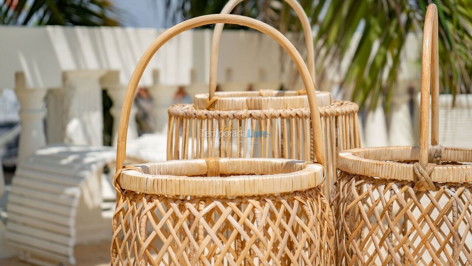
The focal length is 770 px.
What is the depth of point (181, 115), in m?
2.279
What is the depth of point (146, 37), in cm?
401.9
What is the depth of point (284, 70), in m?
4.438
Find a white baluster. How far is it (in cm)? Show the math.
Pixel: (30, 117)
Opposite edges: (22, 72), (30, 154)
Apparent size = sqrt((30 - 22)**2 + (154 - 72)**2) = 82 px
Actual size ~ 42.0 cm
Distance = focal length * actual size / apparent size = 770 * 42.0 / 82 = 394.4 cm
